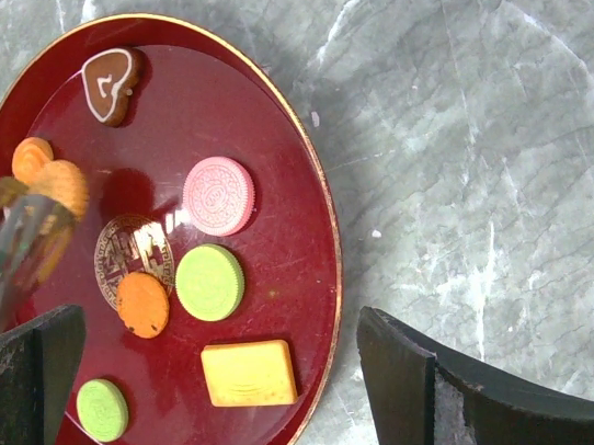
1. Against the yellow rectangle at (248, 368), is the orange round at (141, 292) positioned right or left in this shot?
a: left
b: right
a: left
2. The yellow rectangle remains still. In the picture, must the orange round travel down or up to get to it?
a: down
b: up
a: down
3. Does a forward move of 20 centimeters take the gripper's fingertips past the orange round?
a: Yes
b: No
a: Yes
